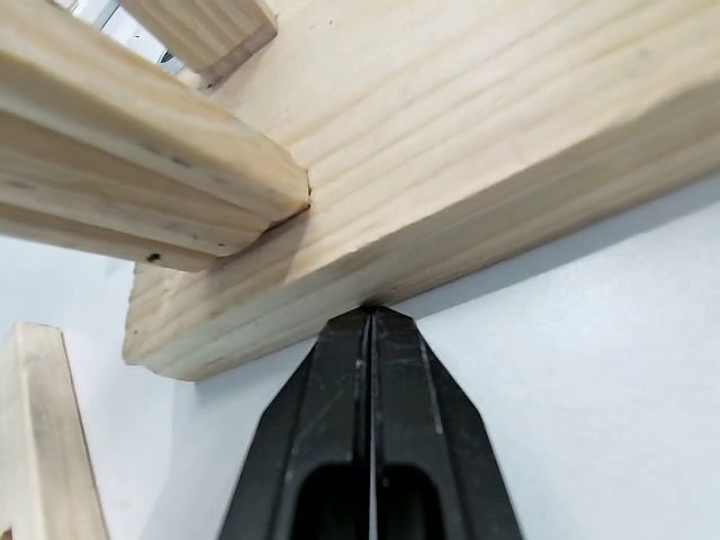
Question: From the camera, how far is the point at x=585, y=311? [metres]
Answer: 0.075 meters

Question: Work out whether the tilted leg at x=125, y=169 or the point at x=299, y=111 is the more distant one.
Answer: the point at x=299, y=111

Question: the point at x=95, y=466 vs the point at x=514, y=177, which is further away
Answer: the point at x=95, y=466

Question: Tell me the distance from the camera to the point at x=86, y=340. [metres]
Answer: 0.172 meters

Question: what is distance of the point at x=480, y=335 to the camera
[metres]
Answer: 0.082 meters

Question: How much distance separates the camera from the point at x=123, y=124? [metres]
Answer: 0.055 meters

